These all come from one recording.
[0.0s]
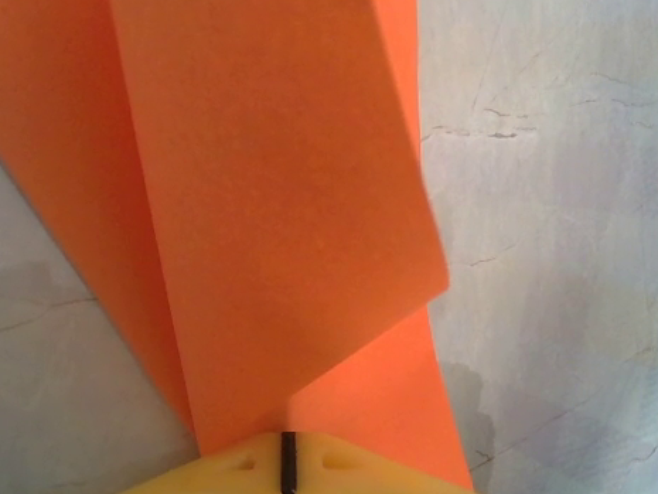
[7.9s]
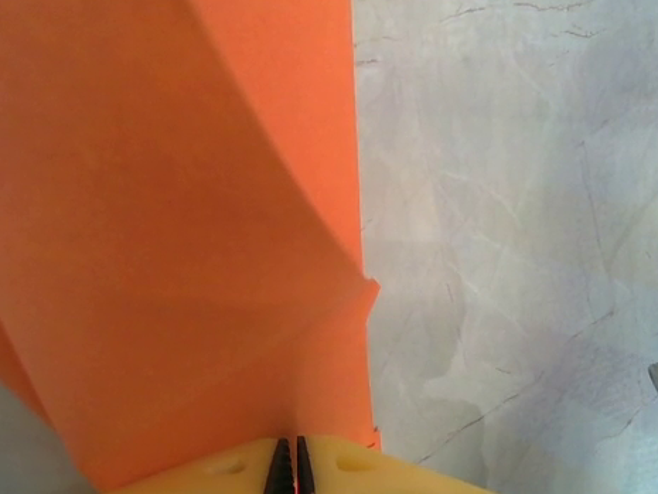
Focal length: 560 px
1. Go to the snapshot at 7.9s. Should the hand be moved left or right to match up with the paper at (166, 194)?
Left.
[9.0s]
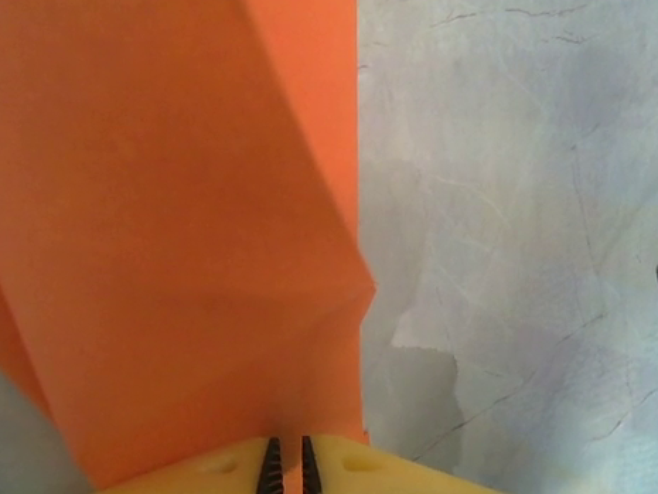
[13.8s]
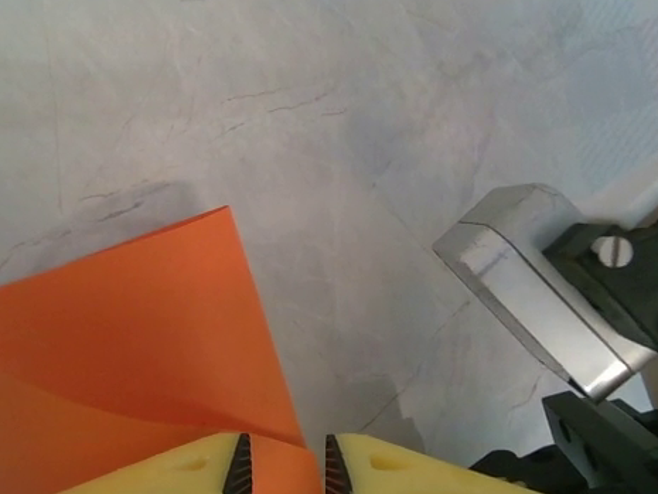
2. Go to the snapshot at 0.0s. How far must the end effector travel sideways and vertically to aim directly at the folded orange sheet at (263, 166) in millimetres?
3 millimeters left / 49 millimeters up.
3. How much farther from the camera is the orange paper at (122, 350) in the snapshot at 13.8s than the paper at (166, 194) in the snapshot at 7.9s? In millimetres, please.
38 millimeters.
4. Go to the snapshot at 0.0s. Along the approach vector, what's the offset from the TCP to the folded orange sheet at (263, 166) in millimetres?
6 millimeters.
